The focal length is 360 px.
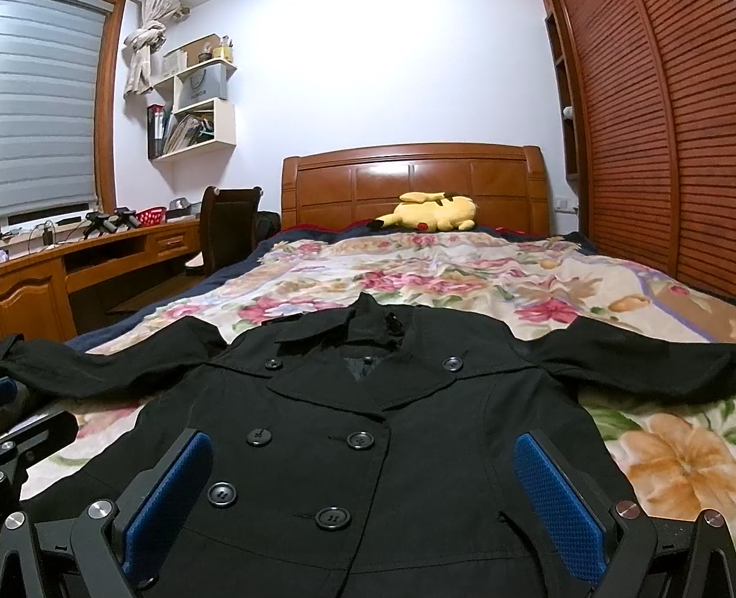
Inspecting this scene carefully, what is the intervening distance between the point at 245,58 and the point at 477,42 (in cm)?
140.2

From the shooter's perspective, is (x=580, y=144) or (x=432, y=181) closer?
(x=580, y=144)

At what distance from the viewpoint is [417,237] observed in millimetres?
1621

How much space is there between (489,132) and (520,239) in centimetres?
66.3

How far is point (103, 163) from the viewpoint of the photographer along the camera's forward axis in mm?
1521

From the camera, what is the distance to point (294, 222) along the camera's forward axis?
2.037 meters

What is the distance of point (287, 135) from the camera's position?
6.631ft

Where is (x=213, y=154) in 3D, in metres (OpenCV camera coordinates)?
(-0.968, -0.943, 2.106)

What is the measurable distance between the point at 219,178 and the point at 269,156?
375 mm

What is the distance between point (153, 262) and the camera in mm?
1490

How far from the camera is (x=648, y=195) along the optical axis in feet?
2.834

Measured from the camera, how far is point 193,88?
1831 mm

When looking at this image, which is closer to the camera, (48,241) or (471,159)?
(48,241)

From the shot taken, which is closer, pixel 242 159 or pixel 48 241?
pixel 48 241

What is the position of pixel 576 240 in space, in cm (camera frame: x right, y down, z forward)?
(89.7, -27.0, 141.1)

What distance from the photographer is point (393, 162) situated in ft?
6.263

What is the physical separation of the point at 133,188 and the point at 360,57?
58.81 inches

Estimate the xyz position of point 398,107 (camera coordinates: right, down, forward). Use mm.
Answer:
(172, -1070, 1869)

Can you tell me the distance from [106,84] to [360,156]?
5.082 ft

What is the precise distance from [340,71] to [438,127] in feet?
2.158

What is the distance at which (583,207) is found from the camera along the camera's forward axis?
143.0 cm
